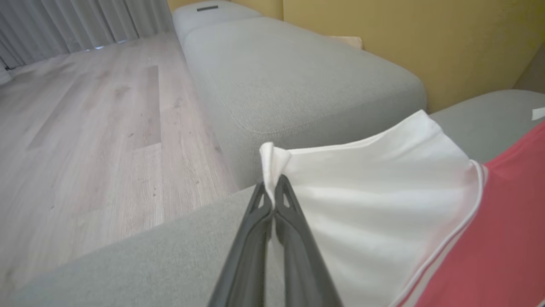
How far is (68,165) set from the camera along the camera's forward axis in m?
0.920

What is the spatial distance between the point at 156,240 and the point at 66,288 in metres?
0.104

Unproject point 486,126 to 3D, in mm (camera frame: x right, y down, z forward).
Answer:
(367, -62, 339)

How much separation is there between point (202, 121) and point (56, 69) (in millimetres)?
2231

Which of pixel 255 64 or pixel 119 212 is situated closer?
pixel 255 64

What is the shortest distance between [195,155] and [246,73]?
46.0cm

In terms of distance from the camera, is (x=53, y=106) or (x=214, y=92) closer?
(x=214, y=92)

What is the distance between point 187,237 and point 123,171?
0.817m

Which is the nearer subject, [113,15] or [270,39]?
[270,39]

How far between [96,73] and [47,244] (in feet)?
5.829

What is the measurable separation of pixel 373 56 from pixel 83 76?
7.726 ft

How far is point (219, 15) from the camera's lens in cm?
127.7

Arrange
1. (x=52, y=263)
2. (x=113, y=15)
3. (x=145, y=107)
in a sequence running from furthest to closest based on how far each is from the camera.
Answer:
(x=113, y=15) → (x=145, y=107) → (x=52, y=263)

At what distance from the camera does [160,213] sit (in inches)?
27.65

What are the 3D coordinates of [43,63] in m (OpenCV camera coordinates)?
(-2.722, -1.176, 2.296)

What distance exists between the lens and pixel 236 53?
718mm

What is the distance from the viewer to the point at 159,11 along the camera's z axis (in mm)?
2620

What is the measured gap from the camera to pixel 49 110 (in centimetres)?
135.7

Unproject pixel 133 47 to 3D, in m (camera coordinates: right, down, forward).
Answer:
(-1.604, -1.331, 2.338)

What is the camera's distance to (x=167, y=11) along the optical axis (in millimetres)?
2651

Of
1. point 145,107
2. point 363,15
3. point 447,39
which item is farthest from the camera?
point 145,107

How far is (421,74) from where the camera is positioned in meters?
0.606

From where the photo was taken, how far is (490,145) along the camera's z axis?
297 mm
